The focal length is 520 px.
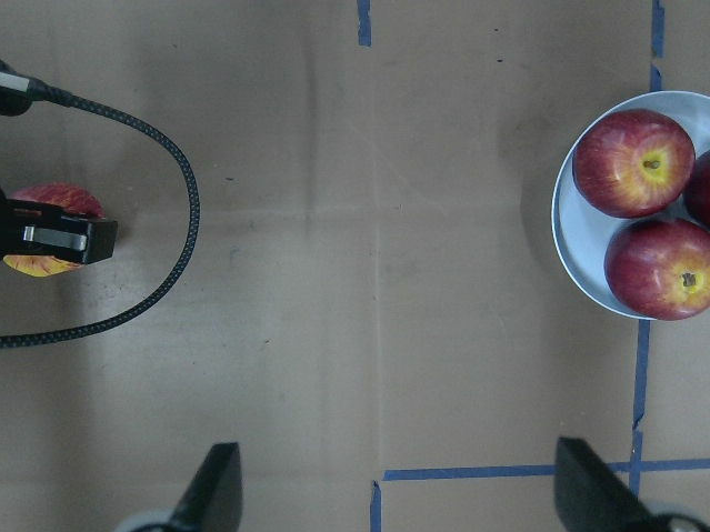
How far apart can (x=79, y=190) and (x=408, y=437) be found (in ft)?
1.088

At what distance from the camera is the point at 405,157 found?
0.419 meters

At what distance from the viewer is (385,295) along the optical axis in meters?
0.436

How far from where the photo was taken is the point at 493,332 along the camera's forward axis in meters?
0.441

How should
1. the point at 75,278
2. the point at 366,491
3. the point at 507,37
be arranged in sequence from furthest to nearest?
the point at 366,491 → the point at 75,278 → the point at 507,37

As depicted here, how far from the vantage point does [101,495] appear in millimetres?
462

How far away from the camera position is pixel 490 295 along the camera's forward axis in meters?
0.436

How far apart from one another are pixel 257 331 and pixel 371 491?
0.178 m

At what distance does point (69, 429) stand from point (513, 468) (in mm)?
396

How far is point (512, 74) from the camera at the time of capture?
40.9 centimetres

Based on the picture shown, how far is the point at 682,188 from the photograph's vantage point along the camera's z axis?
1.178 ft

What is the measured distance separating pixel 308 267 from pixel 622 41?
0.308m

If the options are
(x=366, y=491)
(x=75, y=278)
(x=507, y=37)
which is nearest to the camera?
(x=507, y=37)

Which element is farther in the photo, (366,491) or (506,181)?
(366,491)

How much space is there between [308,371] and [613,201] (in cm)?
27.5

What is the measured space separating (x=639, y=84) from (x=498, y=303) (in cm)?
20.7

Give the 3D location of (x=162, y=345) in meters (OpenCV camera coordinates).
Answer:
(-0.165, 0.069, 0.443)

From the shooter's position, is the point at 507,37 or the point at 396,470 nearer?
the point at 507,37

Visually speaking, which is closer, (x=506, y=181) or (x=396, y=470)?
(x=506, y=181)

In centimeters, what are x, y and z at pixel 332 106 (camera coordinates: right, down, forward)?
(-1.8, -12.8, 41.3)

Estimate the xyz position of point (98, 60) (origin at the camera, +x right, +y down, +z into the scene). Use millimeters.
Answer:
(-203, -163, 407)

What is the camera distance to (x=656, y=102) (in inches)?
15.62

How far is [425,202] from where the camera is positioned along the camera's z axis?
16.71 inches
